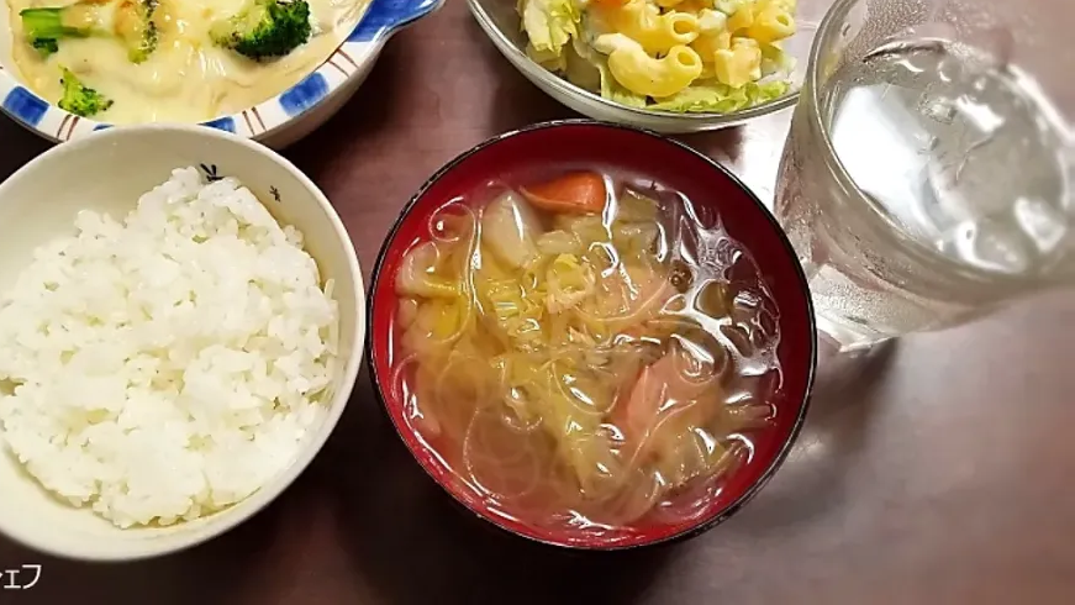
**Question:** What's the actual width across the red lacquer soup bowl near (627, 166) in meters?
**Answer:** 0.118 m

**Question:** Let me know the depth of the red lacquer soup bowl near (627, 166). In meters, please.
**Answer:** 0.446 m

